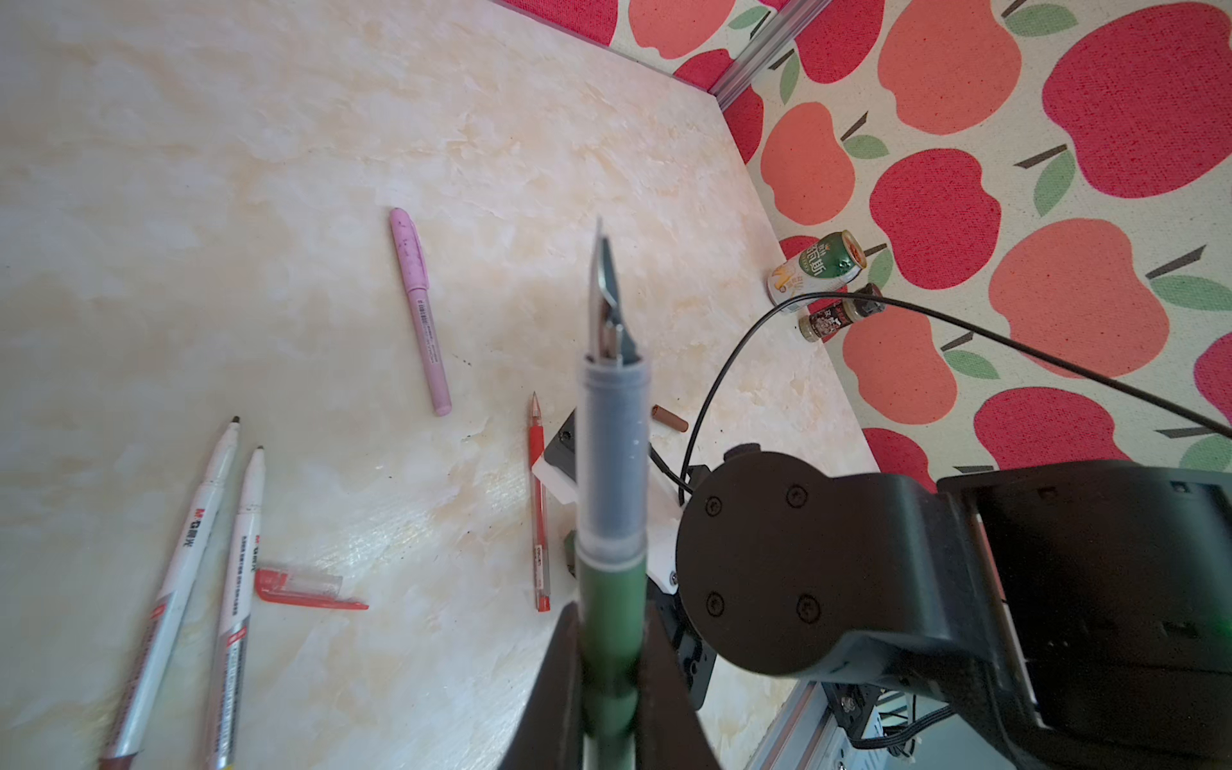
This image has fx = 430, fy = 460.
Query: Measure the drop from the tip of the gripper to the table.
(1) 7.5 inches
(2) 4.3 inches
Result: 1
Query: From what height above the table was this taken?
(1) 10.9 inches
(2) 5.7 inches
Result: 1
